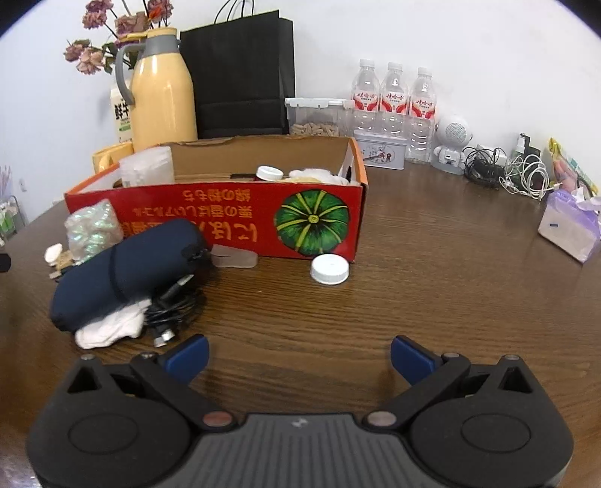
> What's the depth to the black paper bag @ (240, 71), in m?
0.46 metres
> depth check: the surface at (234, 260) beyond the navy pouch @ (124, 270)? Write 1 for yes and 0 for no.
1
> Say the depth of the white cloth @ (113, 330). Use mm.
156 millimetres
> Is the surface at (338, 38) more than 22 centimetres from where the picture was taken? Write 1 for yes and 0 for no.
1
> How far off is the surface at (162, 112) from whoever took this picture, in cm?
41 centimetres
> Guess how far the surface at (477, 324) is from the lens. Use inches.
7 inches
